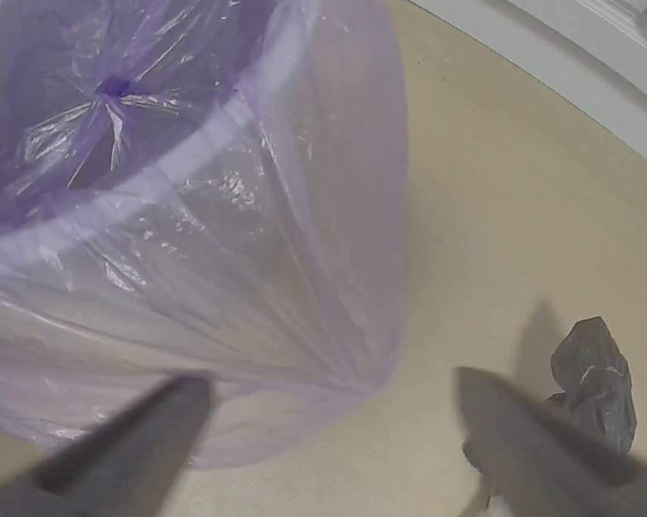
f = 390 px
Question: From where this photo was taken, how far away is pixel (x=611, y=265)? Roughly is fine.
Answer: 0.35m

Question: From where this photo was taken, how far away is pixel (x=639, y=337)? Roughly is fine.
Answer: 0.33m

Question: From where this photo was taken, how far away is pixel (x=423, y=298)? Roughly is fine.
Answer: 0.33m

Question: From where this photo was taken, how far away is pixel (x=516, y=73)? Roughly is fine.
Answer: 0.43m

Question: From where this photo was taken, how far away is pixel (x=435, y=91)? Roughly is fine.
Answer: 0.41m

